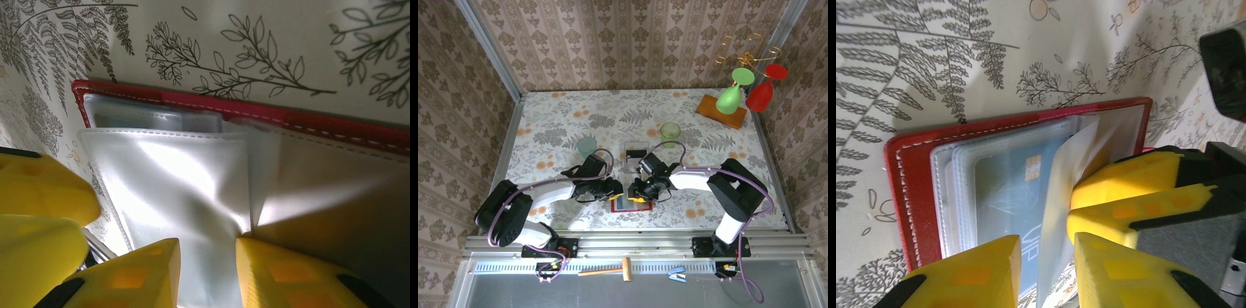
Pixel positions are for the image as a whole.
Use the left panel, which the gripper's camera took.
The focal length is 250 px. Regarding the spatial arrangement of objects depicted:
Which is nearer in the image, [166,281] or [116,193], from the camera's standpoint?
[166,281]

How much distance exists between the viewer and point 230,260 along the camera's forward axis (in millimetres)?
97

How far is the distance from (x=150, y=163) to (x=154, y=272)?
0.125 ft

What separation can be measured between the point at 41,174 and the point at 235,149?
0.273 ft

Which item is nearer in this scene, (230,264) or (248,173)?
(248,173)

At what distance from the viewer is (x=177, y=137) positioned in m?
0.078

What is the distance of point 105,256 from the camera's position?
245mm

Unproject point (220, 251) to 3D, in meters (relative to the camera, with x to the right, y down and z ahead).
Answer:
(0.005, 0.038, 0.098)

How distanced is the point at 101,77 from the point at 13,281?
0.079 metres

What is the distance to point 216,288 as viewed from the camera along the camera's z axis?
0.364 ft

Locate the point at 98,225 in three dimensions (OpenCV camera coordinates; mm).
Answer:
(-93, 61, 214)

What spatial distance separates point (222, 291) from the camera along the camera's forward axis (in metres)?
0.110

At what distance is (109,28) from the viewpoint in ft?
0.295

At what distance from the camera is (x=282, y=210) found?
0.074m

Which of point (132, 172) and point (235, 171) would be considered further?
point (132, 172)

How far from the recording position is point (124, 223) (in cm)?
13.2

